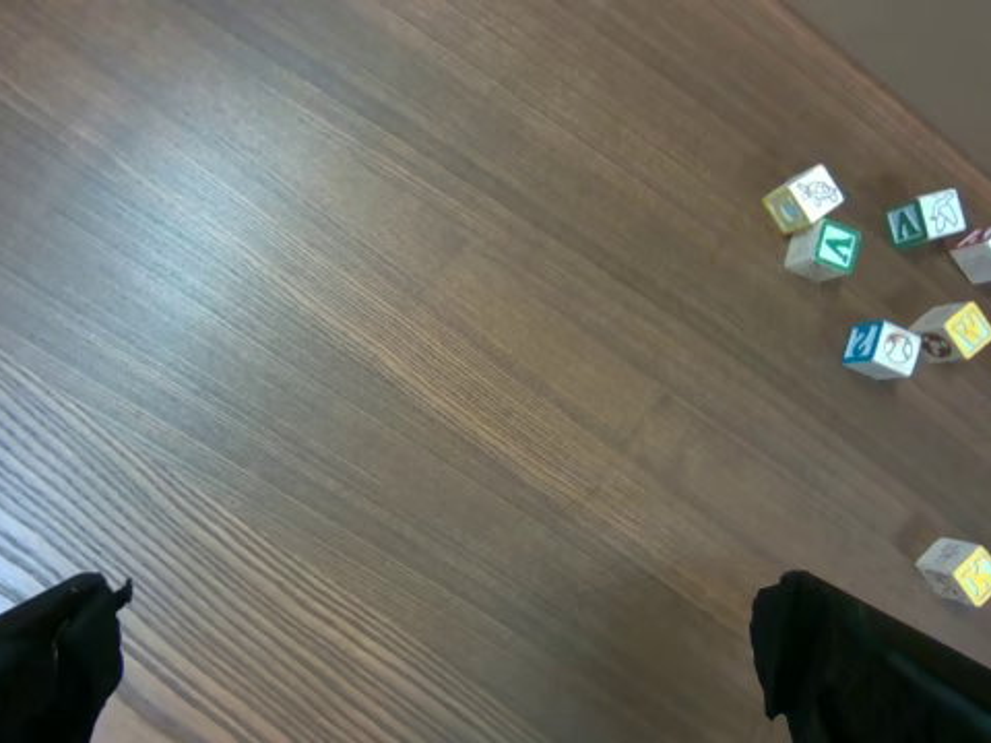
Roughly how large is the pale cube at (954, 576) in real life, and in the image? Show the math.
Real span ≈ 4.2 cm
Edges: (938, 593), (984, 548)
Apparent span = √((984 − 938)² + (593 − 548)²) = 64 px
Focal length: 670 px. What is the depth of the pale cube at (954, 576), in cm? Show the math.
Distance from the camera = focal length × real span ÷ apparent span = 670 × 4.2 ÷ 64 = 44.0 cm
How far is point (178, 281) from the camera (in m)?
0.41
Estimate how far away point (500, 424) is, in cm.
43.0
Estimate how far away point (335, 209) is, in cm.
42.5
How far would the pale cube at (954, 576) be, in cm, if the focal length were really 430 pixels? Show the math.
Distance from the camera = focal length × real span ÷ apparent span = 430 × 4.2 ÷ 64 = 28.2 cm
